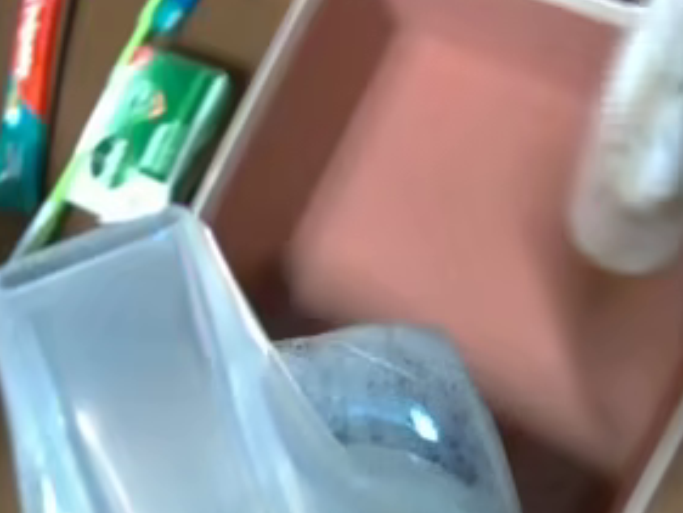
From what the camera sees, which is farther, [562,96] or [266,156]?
[562,96]

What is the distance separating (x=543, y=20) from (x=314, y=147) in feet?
0.394

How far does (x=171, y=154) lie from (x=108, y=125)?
3.9 cm

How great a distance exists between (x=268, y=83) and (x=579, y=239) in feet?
0.486

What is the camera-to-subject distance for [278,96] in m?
0.326

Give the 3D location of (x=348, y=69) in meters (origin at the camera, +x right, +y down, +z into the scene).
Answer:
(0.004, -0.086, 0.373)

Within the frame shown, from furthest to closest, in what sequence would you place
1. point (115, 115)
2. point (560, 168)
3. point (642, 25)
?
point (115, 115) > point (560, 168) > point (642, 25)

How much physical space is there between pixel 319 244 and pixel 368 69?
87 mm

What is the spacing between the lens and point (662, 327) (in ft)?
1.096

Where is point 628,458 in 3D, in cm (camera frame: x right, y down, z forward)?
(12.2, 8.5, 32.5)

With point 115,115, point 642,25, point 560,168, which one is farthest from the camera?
point 115,115

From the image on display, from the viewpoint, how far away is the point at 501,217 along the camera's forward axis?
363 mm

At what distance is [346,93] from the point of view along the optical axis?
1.250 feet

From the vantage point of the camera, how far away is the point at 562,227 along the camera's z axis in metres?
0.355

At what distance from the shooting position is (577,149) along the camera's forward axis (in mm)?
360

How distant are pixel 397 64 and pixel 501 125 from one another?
0.200 feet

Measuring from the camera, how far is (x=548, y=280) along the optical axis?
352 mm

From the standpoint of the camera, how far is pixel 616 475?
32.7 cm

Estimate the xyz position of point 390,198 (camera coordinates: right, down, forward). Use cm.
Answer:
(2.3, -2.7, 38.0)

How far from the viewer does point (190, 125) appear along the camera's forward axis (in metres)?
0.388

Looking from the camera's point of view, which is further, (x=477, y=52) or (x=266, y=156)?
(x=477, y=52)

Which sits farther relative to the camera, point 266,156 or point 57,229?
point 57,229

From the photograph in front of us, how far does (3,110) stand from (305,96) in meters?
0.194
